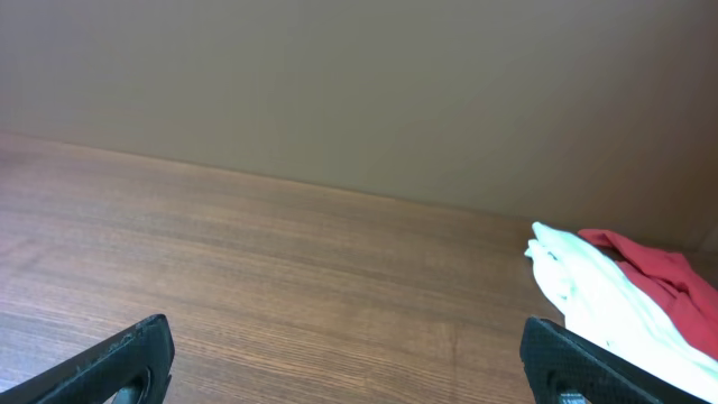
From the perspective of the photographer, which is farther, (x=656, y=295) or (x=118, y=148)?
(x=118, y=148)

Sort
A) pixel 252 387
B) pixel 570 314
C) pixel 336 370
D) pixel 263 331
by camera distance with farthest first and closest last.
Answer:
pixel 570 314, pixel 263 331, pixel 336 370, pixel 252 387

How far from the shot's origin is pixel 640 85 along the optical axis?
496 millimetres

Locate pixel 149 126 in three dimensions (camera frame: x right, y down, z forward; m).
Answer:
(-0.363, -0.132, 0.638)

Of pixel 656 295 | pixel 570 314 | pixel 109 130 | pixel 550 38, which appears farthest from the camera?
pixel 109 130

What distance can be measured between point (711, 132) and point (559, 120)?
206 mm

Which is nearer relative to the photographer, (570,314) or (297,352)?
(297,352)

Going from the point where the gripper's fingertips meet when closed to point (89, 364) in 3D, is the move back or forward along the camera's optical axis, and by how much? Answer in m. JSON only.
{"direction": "back", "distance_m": 0.029}

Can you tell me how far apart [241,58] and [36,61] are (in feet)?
1.216

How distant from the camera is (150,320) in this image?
86 mm

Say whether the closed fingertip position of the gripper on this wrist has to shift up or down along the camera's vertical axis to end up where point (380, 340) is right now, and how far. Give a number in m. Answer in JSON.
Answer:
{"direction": "down", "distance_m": 0.095}

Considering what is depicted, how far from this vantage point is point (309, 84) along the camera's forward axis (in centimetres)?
56.2

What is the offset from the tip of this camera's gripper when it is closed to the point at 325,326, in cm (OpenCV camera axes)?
(-2.8, 8.4, 25.3)

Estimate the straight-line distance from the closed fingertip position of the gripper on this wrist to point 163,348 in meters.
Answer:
0.048

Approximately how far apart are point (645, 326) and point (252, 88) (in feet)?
1.929

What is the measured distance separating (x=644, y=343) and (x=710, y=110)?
372 millimetres

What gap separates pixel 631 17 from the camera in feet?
1.514

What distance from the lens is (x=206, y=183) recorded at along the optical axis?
59.5 centimetres

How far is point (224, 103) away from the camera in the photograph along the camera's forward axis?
1.961 feet

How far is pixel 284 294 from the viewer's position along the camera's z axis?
38.0 centimetres

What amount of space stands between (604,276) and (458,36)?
1.168 feet

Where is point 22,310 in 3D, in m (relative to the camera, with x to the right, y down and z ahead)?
(-0.296, 0.097, 0.321)

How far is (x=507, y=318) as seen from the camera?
0.386m

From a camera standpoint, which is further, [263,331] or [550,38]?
[550,38]

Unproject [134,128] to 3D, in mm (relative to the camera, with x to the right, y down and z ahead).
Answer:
(-395, -130, 644)

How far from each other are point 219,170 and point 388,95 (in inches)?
12.81

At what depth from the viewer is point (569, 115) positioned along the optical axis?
52.6cm
